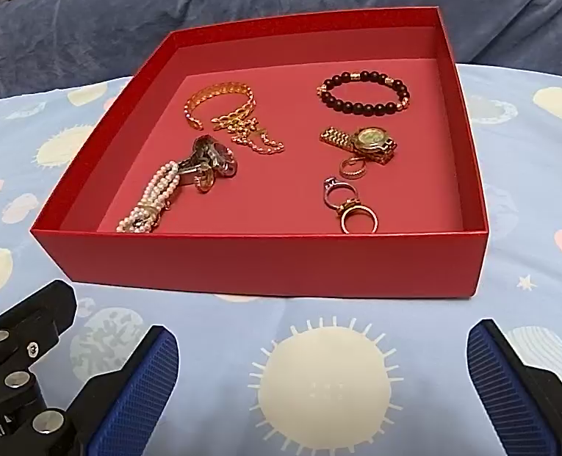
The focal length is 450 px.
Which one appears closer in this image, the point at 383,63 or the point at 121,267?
the point at 121,267

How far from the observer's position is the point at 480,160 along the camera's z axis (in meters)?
0.267

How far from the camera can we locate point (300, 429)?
0.608 ft

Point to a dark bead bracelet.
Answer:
(364,95)

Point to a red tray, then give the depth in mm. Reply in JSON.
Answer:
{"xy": [275, 261], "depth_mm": 205}

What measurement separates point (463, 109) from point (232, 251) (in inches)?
5.61

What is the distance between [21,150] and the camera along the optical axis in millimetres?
387

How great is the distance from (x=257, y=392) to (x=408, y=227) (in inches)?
4.70

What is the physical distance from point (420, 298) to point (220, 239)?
0.101 m

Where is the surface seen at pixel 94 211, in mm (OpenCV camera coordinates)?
(-126, -10, 287)

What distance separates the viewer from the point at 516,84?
0.314 m

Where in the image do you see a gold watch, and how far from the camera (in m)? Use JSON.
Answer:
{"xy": [367, 141], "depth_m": 0.275}

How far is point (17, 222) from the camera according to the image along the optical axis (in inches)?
12.32

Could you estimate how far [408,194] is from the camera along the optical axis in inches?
10.18

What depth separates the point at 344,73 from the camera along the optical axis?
345 millimetres

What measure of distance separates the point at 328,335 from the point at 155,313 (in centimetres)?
9.5

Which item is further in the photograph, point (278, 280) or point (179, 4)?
point (179, 4)

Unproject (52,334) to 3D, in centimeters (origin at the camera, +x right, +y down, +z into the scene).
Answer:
(-7.5, 3.5, 13.3)

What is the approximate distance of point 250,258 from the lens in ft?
0.681

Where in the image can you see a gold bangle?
(217,99)

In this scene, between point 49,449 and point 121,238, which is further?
point 121,238

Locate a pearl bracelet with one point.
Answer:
(154, 202)
